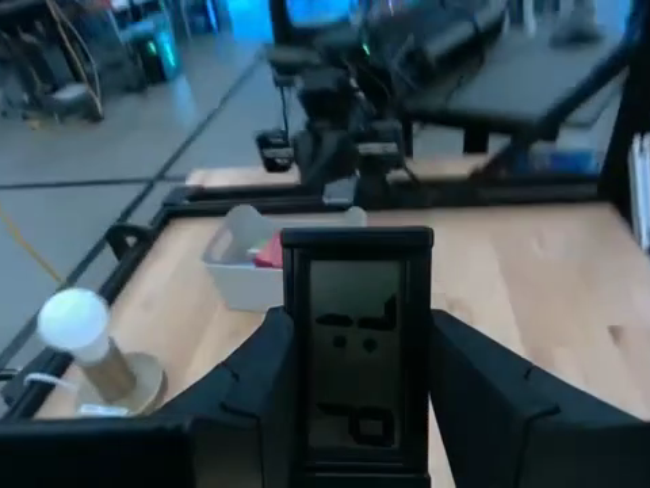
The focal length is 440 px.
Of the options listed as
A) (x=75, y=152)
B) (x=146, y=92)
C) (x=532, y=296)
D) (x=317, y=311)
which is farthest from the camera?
(x=146, y=92)

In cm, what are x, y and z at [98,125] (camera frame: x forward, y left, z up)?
(377.8, 197.4, 103.2)

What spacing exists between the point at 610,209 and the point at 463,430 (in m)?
0.707

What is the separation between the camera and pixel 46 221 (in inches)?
99.97

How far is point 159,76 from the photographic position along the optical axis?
4585 millimetres

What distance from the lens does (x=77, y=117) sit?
3.997 metres

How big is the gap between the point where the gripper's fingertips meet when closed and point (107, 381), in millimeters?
426

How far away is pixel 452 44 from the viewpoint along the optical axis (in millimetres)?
982

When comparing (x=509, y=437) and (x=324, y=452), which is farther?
(x=324, y=452)

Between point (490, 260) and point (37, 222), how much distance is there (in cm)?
272.9

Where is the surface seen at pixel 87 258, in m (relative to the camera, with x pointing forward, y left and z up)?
(2.162, 1.186, -0.071)

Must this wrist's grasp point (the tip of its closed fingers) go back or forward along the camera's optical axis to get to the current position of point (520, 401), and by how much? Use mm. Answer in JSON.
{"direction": "back", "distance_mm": 47}

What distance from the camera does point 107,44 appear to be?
165.74 inches

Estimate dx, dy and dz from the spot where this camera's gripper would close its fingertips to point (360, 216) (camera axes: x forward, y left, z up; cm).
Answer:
(47.2, -3.9, 5.7)

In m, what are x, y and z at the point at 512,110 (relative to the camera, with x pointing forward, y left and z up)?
(0.816, -0.348, 0.247)

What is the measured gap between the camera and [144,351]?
0.541m

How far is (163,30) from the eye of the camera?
15.237 feet

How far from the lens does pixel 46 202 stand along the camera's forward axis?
2.733 m

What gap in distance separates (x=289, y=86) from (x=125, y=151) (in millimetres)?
2518

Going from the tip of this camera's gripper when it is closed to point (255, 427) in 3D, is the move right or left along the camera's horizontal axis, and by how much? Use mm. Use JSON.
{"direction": "left", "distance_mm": 18}

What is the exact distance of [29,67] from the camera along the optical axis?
3.753 m

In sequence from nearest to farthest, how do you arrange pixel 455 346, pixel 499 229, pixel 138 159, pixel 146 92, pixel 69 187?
pixel 455 346 < pixel 499 229 < pixel 69 187 < pixel 138 159 < pixel 146 92

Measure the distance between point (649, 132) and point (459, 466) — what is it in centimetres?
69.3

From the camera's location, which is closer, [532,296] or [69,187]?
[532,296]

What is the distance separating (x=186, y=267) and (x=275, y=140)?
255 millimetres

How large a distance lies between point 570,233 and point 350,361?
0.625 metres

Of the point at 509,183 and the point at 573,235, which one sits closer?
the point at 573,235
